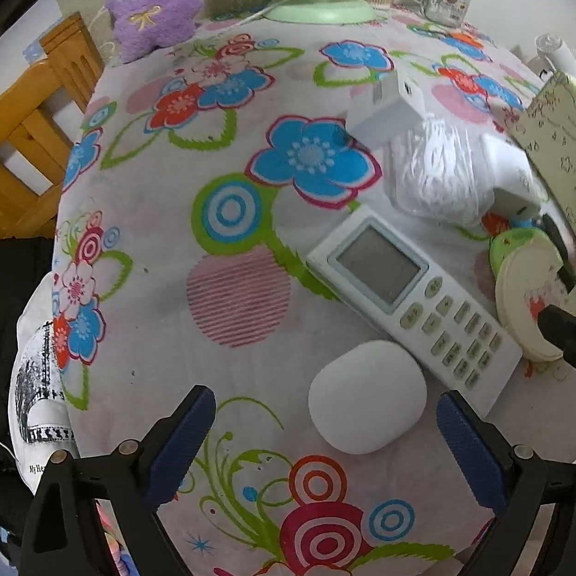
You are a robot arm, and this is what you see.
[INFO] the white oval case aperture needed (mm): 55
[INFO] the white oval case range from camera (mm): 122
